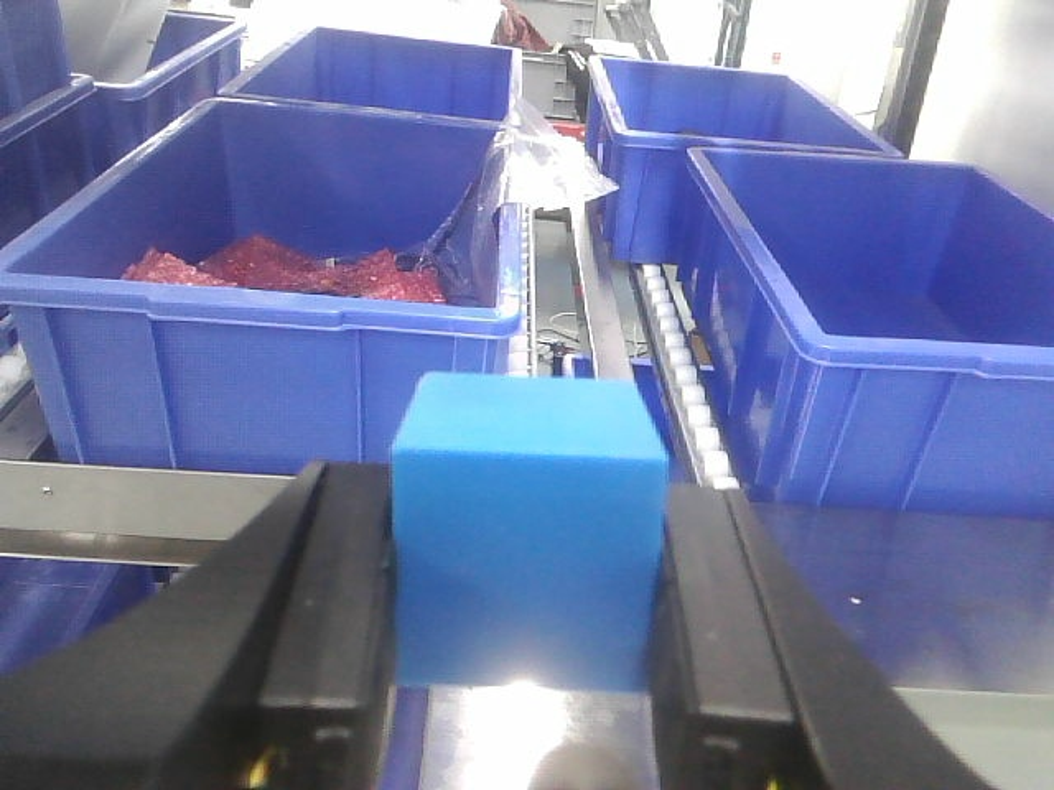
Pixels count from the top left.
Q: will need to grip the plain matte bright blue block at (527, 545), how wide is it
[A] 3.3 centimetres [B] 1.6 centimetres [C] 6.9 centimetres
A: [A] 3.3 centimetres
